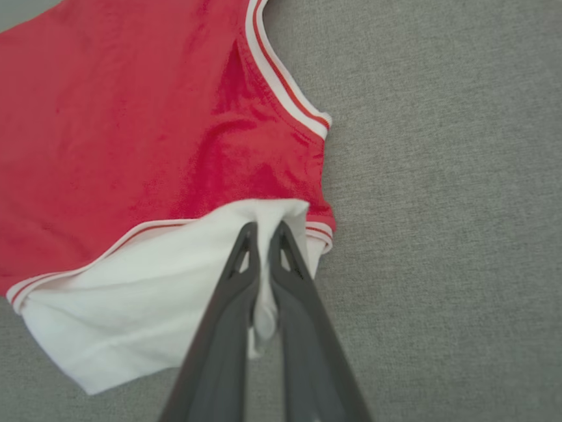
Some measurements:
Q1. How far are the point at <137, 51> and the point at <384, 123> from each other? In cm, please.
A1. 19.3

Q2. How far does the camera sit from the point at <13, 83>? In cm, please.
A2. 26.7

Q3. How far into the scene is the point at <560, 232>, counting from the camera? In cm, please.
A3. 16.0

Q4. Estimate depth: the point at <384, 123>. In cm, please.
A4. 18.8

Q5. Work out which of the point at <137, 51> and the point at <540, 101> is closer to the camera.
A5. point at <540, 101>

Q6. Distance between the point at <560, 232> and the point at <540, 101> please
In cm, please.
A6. 7.0

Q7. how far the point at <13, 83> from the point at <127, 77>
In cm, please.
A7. 13.5

